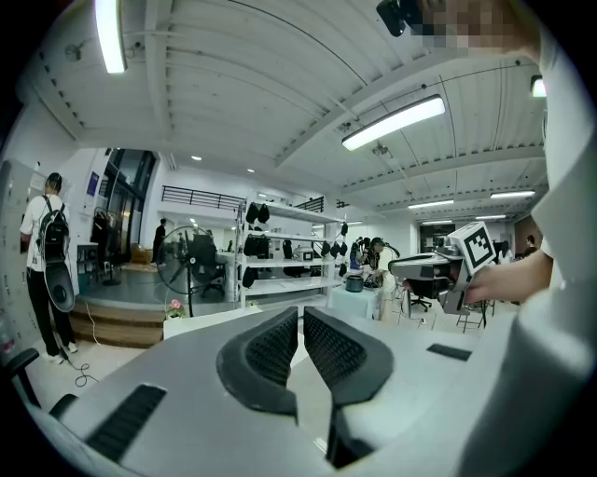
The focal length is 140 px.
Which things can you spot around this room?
I can see a shelving unit holding dark items, a fan, ceiling lights, some people, pink flowers and black gripper jaws.
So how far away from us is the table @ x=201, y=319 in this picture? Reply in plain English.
Around 75 cm.
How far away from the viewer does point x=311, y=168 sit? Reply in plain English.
Somewhere near 269 cm.
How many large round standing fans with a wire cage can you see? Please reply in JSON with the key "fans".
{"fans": 1}
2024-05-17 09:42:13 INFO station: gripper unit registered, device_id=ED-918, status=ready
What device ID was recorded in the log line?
The recorded device ID is ED-918.
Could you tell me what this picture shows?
It is a wide fisheye view past a pair of black gripper jaws into a bright white workspace with shelves, a fan and several people.
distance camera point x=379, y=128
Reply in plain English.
About 111 cm from the camera.
